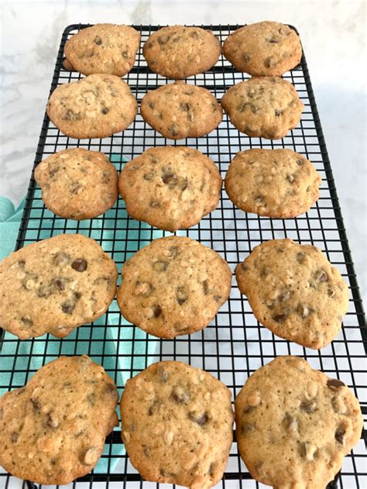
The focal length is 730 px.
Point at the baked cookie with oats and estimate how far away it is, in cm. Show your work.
Pixel: (173, 287)
Opposite edges: (118, 304), (230, 270)
Span in the image = sqrt((230 - 118)^2 + (304 - 270)^2) = 117 px
True span: about 7.3 cm
Depth = focal length * true span / span in the image = 730 * 7.3 / 117 = 45.5 cm
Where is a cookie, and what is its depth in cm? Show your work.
Pixel: (294, 291)
Opposite edges: (251, 253), (338, 332)
Span in the image = sqrt((338 - 251)^2 + (332 - 253)^2) = 118 px
True span: about 7.4 cm
Depth = focal length * true span / span in the image = 730 * 7.4 / 118 = 45.8 cm
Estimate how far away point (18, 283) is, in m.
0.456
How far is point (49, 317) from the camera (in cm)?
45.0
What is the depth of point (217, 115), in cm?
54.9
